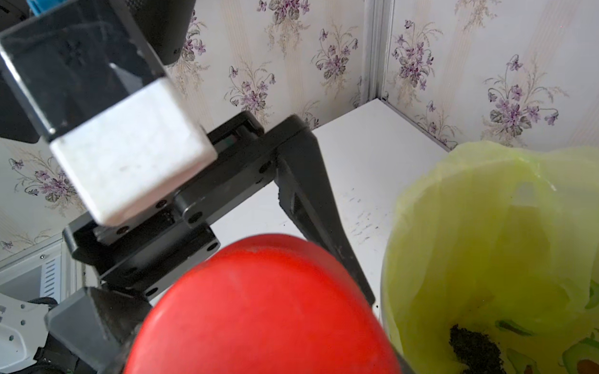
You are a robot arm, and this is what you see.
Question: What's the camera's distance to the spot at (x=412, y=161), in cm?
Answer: 70.4 centimeters

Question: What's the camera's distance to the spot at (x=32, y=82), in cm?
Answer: 6.1 centimeters

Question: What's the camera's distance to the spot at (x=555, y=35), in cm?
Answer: 49.5 centimeters

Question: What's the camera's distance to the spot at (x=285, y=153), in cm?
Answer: 14.1 centimeters

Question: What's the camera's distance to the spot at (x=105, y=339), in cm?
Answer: 11.9 centimeters

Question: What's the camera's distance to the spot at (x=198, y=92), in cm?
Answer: 64.1 centimeters

